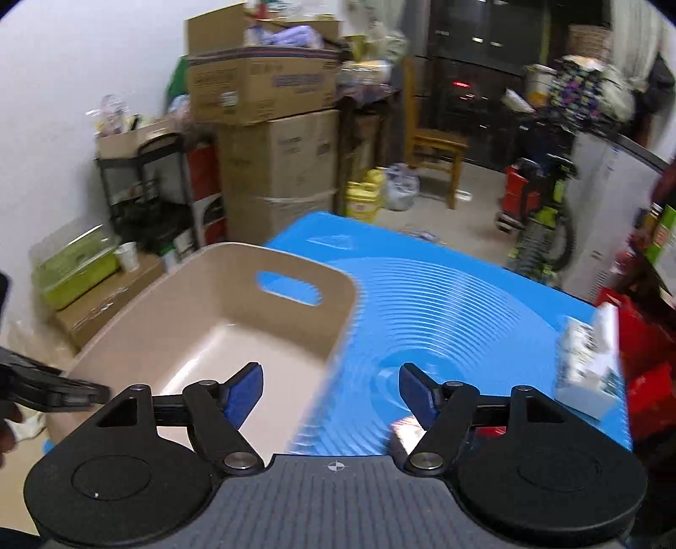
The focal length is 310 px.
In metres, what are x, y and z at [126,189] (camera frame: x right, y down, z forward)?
(-0.803, -0.413, 0.957)

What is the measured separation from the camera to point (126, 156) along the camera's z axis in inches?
28.18

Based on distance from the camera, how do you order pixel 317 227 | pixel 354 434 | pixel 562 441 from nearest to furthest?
pixel 562 441 → pixel 354 434 → pixel 317 227

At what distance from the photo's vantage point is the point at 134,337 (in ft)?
0.886

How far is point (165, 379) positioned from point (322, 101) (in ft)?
3.296

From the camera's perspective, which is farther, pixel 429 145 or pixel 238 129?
pixel 429 145

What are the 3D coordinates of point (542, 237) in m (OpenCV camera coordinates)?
(0.481, -0.142, 0.618)

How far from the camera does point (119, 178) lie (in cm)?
93.0

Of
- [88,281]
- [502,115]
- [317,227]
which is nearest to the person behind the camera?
[317,227]

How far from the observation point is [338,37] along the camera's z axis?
0.850 metres

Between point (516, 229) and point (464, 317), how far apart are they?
0.689 m

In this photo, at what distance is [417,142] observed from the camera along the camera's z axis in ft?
5.504

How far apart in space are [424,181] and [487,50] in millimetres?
1520

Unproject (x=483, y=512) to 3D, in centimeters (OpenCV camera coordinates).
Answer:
(2.5, 3.7, 4.0)

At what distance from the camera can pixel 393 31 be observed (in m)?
1.248

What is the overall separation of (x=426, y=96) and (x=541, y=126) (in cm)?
157.6

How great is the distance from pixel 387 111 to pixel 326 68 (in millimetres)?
739

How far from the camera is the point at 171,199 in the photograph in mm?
1019

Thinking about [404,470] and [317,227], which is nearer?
[404,470]

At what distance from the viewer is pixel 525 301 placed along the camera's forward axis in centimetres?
47.5

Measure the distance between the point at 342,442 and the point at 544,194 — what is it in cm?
94.6

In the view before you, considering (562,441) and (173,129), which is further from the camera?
(173,129)

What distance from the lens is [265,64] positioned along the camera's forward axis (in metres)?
0.654
